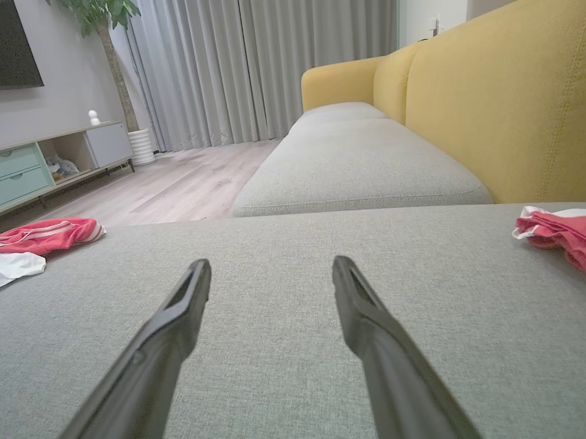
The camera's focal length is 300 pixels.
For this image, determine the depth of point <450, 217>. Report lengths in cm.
Estimated at 40.3 cm.

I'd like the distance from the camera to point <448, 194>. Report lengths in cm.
It's roughly 61.6 cm from the lens.

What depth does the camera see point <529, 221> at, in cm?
Around 30.7 cm.

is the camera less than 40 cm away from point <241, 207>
no

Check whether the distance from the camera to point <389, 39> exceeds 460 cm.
no

